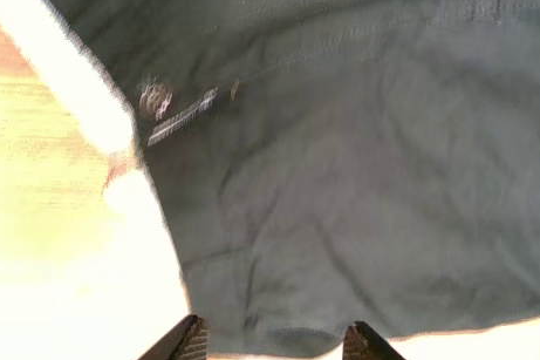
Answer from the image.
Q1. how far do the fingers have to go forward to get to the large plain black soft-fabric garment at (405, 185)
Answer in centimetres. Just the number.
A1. 18

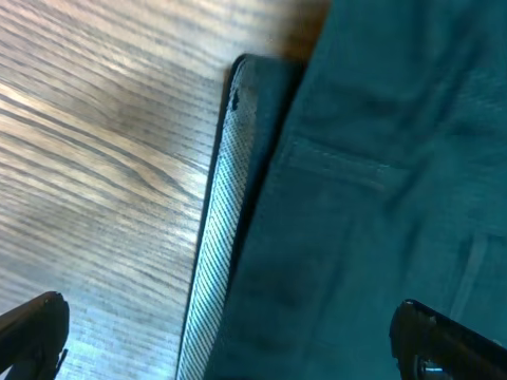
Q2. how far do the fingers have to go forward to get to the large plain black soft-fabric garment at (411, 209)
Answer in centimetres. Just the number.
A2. 9

